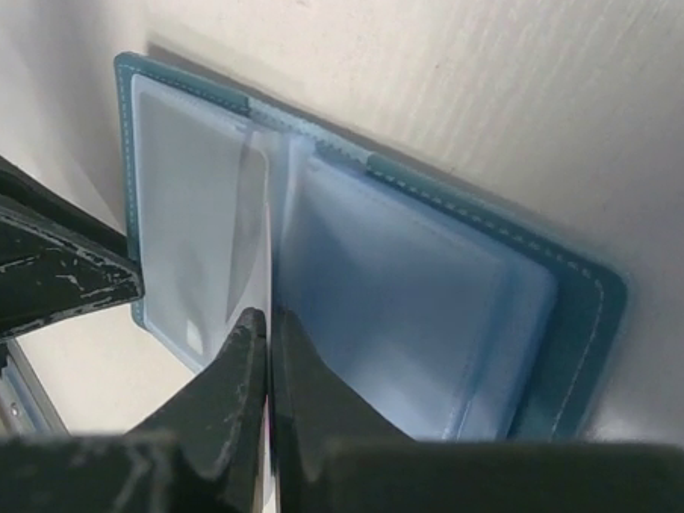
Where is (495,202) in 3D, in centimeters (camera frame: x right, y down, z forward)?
(2.8, -1.0, 12.5)

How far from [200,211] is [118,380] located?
0.469 feet

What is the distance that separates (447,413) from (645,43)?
0.08 m

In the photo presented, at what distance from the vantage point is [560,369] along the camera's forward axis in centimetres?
12.2

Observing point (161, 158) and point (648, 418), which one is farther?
point (161, 158)

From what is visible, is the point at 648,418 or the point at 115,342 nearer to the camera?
the point at 648,418

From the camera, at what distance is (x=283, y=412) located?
3.44 inches

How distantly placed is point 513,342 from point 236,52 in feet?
0.33

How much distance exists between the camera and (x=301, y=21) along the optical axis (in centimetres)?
14.8

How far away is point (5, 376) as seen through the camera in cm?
45.4

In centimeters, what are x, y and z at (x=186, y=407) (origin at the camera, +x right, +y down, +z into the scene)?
(-2.1, 2.0, 8.7)

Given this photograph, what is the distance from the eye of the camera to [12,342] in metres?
0.41

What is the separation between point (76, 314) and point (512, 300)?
0.15 metres

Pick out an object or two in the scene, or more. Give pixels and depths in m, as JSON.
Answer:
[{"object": "holder", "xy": [421, 282], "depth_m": 0.135}]

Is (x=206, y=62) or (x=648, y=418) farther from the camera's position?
(x=206, y=62)

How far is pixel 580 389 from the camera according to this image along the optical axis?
12.1 cm

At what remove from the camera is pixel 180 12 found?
0.588ft

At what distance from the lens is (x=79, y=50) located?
0.23 meters
